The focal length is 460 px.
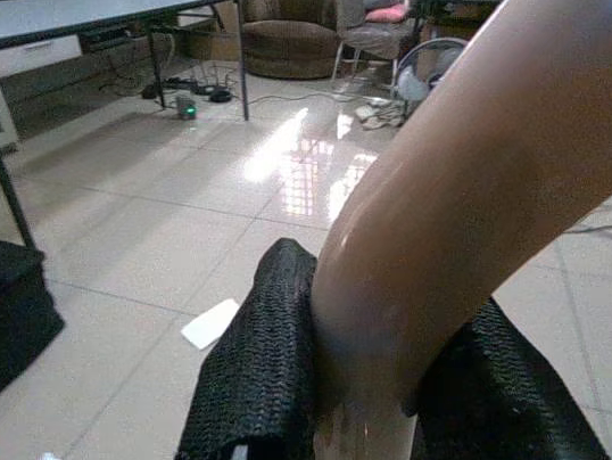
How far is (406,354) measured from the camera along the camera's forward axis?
6.4 cm

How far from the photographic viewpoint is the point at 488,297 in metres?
0.063

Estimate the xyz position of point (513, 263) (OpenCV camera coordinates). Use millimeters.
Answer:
(27, 4, 59)

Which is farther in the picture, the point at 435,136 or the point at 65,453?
the point at 65,453

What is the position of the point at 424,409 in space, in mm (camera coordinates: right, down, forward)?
(17, 26, 66)

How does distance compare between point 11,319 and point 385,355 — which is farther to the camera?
point 11,319

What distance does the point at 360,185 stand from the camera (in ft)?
0.213

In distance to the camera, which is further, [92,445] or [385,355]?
[92,445]

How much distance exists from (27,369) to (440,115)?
1.229 m

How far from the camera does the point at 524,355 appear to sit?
6.0 centimetres

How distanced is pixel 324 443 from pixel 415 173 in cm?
5.4

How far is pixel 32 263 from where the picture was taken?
3.401ft

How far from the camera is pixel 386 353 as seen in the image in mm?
64

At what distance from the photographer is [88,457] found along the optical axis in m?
0.888

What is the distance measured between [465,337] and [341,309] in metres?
0.017

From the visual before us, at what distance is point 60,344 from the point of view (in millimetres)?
1114

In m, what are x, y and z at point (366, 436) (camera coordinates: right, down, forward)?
(0.010, 0.035, 0.078)

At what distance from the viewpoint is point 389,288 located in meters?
0.059

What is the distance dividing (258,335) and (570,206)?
4.3 cm
